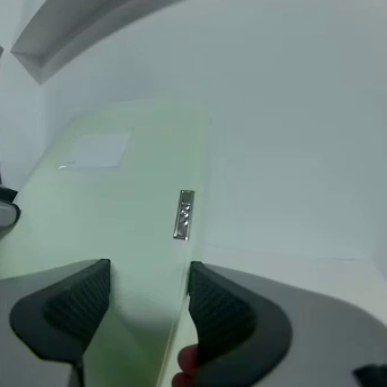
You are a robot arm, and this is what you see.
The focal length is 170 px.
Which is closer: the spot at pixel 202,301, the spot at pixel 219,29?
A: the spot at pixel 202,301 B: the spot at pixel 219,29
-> A
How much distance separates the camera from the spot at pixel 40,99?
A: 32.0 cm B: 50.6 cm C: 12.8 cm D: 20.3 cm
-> B
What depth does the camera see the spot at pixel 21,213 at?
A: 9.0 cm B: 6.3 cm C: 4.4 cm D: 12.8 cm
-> D
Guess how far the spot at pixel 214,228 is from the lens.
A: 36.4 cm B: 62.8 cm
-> A
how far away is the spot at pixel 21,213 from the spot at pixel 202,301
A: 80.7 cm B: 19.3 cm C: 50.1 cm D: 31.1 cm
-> B
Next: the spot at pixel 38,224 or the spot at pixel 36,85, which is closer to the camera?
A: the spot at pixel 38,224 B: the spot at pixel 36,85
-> A
